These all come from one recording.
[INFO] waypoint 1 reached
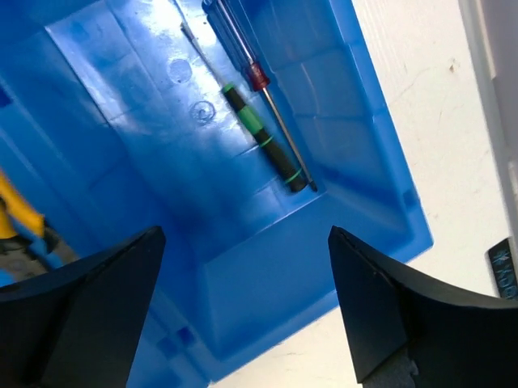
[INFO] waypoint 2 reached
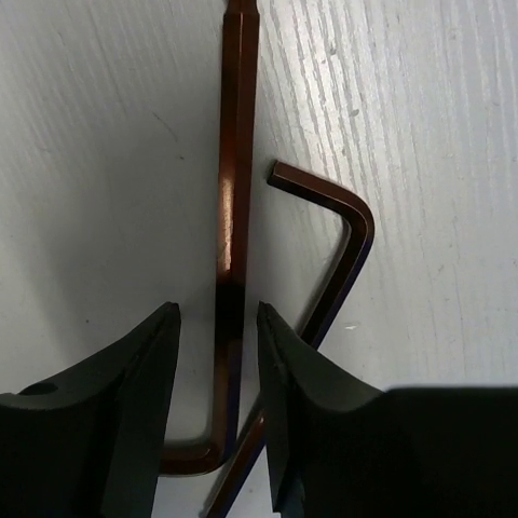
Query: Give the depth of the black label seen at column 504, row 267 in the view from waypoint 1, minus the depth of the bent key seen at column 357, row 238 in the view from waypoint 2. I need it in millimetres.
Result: 228 mm
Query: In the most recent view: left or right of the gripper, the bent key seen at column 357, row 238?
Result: right
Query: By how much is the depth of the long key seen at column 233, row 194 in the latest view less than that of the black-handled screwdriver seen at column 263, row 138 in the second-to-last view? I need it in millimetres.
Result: 95 mm
